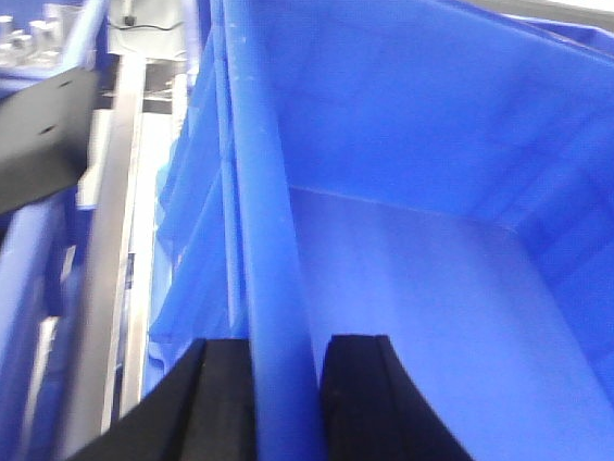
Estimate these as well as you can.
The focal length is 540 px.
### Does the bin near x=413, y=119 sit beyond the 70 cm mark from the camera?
no

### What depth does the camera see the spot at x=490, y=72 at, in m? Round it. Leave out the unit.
0.33

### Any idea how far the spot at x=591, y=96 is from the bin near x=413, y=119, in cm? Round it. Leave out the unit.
12

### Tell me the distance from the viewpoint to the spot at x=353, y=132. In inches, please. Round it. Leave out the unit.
14

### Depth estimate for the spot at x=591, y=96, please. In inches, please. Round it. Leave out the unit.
14

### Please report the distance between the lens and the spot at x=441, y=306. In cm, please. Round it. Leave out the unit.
40

